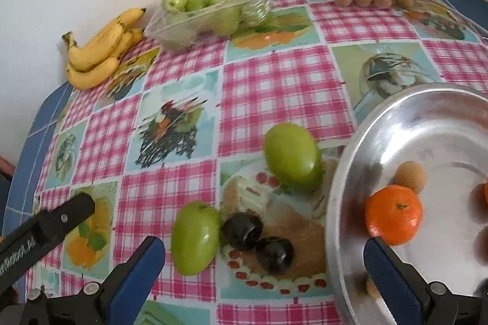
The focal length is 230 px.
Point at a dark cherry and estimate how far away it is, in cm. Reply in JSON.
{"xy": [241, 229], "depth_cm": 15.7}
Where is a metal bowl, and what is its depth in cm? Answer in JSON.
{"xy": [447, 128], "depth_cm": 15.9}
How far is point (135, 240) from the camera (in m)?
0.199
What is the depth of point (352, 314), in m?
0.108
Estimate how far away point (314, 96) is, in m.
0.210
